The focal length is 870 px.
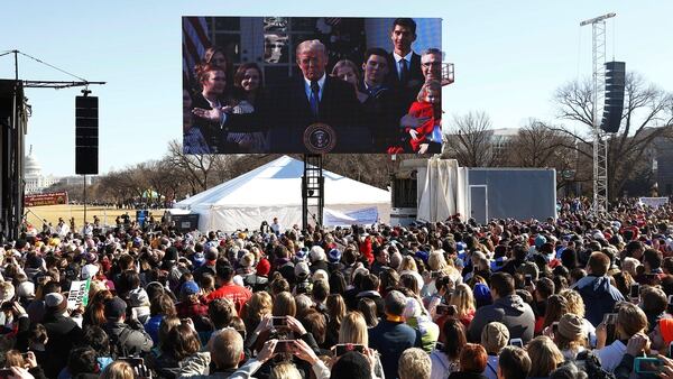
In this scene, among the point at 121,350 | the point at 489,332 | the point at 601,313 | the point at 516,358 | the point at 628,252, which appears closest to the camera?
the point at 516,358

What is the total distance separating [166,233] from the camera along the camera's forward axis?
2481cm

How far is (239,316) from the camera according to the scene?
7988 mm

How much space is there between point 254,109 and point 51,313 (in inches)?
958

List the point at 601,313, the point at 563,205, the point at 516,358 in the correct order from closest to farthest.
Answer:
the point at 516,358
the point at 601,313
the point at 563,205

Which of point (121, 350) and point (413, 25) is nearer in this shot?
point (121, 350)

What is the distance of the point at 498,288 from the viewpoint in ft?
24.4

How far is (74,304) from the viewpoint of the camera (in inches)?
346

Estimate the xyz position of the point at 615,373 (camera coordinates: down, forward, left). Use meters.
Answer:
(1.17, 5.49, -1.76)

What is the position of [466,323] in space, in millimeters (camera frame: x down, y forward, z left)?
(1152, 7461, -1113)

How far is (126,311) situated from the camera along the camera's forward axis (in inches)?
316

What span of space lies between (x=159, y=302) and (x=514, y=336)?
3064 millimetres

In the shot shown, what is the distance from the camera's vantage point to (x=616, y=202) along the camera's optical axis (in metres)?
58.8

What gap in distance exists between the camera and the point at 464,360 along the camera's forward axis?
16.7ft

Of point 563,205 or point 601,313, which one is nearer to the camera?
point 601,313

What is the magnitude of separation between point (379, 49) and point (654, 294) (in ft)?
86.0

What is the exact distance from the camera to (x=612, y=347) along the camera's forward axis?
19.2 feet

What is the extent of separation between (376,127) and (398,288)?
24.2 m

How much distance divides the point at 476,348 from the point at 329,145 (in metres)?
26.9

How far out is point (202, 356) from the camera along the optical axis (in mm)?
5781

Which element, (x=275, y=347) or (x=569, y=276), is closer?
(x=275, y=347)

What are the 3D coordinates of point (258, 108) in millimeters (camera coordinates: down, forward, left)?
(-2950, 31500, 2828)

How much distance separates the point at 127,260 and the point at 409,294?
5.30 m
